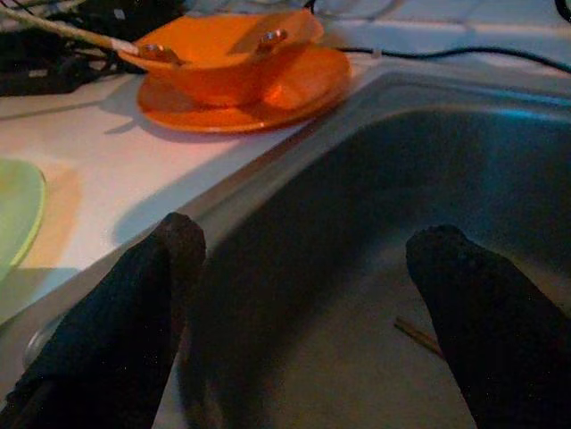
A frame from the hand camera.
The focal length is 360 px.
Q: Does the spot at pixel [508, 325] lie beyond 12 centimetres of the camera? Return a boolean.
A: false
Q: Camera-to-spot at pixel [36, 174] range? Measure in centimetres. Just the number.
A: 24.1
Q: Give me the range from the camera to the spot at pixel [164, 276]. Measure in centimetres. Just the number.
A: 7.7
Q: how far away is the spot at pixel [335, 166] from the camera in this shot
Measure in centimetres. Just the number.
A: 28.5
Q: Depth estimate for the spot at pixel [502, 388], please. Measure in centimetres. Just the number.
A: 6.5
